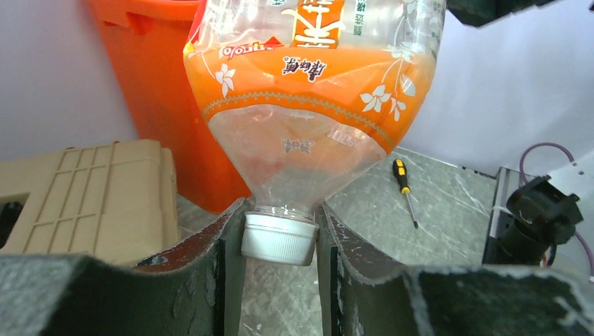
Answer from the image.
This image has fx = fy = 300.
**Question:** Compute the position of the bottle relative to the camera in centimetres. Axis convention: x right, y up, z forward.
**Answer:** 0.5, 3.6, 10.9

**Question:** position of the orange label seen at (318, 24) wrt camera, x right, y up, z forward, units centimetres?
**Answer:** 0.8, 5.4, 11.2

